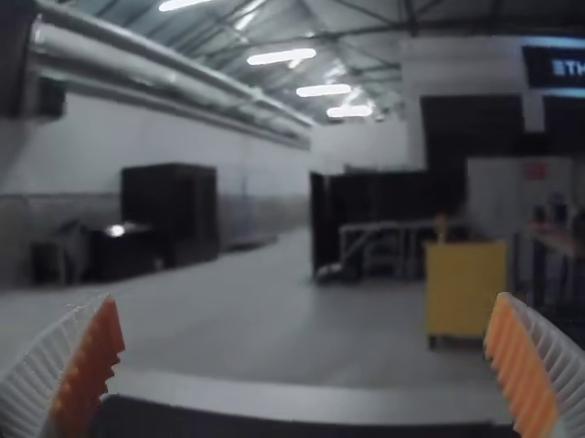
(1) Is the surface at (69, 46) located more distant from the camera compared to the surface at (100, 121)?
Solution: No
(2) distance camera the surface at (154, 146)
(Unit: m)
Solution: 7.32
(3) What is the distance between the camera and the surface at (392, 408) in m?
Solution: 1.10
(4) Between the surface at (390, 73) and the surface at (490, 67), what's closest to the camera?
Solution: surface at (490, 67)
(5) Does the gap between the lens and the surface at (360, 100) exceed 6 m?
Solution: Yes
